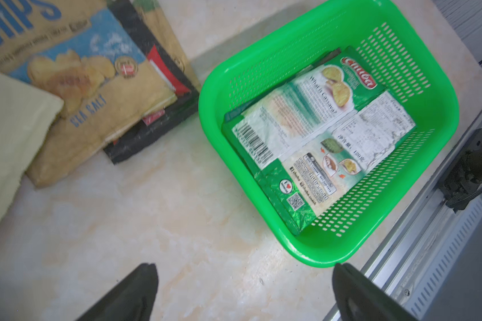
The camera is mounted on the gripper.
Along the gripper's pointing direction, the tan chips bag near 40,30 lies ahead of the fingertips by 9 inches.
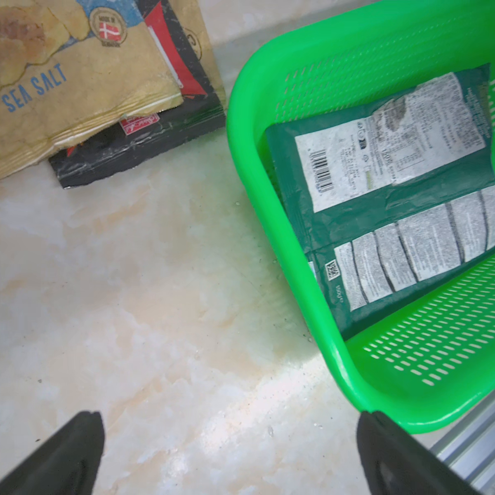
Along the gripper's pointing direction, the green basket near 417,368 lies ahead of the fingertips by 4 inches.
